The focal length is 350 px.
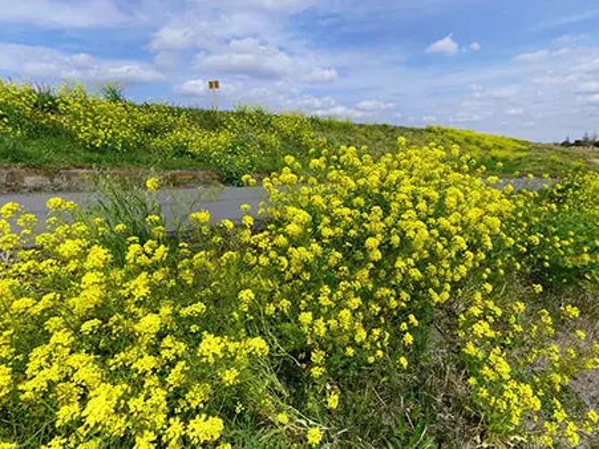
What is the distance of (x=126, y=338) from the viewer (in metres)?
2.02

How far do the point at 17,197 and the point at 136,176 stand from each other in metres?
1.42

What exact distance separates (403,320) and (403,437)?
2.61 feet

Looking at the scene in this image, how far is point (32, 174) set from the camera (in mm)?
5172

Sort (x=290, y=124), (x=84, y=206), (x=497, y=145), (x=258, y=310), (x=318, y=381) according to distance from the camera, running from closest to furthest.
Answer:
1. (x=318, y=381)
2. (x=258, y=310)
3. (x=84, y=206)
4. (x=290, y=124)
5. (x=497, y=145)

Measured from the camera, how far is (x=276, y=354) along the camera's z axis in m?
2.09

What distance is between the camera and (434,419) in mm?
2140

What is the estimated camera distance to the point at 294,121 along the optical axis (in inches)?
447

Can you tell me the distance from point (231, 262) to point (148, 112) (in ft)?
25.1

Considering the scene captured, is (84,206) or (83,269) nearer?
(83,269)

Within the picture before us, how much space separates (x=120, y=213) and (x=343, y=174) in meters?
2.08

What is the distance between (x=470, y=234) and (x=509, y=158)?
1289cm

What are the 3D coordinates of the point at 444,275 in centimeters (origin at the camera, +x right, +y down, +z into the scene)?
(113, 40, 259)

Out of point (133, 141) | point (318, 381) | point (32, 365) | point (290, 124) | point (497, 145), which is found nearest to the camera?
point (32, 365)

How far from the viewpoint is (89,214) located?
3.12 meters

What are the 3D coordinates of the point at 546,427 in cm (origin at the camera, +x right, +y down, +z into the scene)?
(148, 121, 195)

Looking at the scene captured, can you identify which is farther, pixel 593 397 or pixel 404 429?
pixel 593 397

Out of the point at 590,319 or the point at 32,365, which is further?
the point at 590,319

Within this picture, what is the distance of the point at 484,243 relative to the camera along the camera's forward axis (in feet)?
9.49

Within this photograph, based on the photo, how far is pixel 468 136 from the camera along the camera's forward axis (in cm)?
1658

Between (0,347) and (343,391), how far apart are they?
184 cm

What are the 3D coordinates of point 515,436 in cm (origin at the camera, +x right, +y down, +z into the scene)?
(132, 129, 200)

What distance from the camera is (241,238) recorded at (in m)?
2.73
